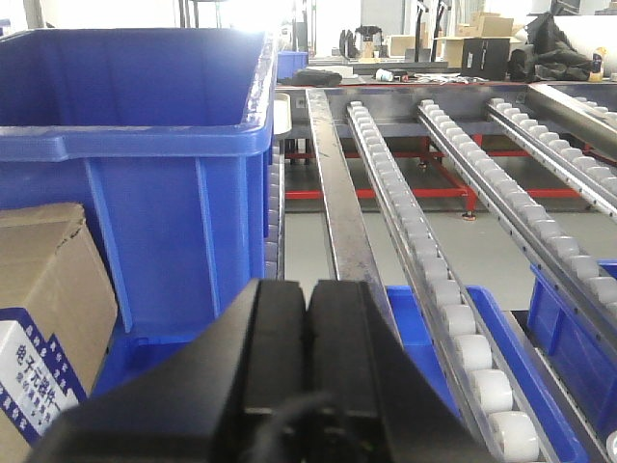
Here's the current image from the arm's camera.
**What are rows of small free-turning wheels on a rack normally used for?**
Letting boxes or bins slide along easily

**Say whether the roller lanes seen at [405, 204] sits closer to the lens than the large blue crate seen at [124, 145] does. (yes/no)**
No

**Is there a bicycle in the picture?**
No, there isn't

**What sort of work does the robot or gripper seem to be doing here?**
Handling bins and boxes on a rack

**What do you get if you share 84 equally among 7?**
Sharing 84 equally among 7 gives 12 each.

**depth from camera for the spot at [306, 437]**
The camera is 73 millimetres from the spot at [306, 437].

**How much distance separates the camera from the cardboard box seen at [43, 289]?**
Roughly 261 millimetres.

